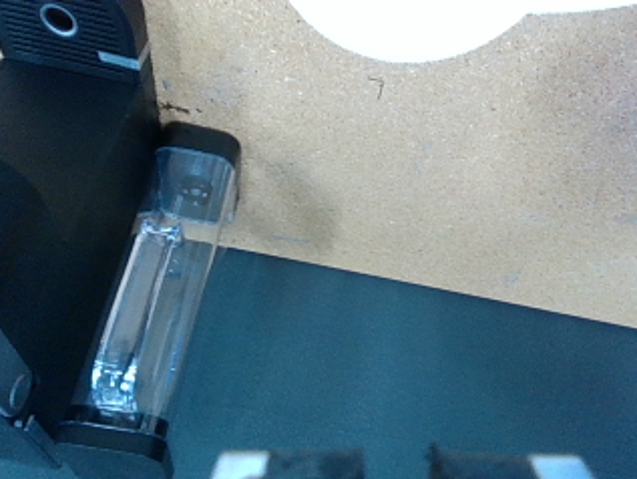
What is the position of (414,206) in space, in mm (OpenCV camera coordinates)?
(100, -35, 637)

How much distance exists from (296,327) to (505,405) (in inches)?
10.00

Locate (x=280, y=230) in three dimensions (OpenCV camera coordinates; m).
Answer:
(-0.045, -0.011, 0.719)

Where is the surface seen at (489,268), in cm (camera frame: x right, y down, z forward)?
(19.7, 3.4, 70.7)

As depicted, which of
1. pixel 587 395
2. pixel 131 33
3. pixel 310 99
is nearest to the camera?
pixel 131 33

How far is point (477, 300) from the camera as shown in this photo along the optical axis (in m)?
0.764

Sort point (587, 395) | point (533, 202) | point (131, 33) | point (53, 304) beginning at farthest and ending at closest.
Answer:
point (587, 395)
point (533, 202)
point (131, 33)
point (53, 304)

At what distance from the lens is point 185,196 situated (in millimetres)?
581

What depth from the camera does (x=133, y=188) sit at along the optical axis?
548mm

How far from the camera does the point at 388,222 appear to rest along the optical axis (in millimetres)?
669

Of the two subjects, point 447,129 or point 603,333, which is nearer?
point 447,129

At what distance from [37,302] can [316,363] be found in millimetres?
362

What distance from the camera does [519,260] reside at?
0.683 metres

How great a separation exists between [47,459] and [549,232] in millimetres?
509

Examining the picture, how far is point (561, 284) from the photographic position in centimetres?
70.9

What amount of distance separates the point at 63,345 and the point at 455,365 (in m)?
0.439

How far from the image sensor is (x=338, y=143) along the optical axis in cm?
58.1

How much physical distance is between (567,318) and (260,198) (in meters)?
0.410

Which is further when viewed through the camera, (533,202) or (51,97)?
(533,202)

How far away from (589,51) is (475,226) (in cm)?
23.3

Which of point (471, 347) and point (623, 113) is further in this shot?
point (471, 347)

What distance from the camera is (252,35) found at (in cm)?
49.5

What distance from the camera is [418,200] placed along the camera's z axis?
2.062 ft
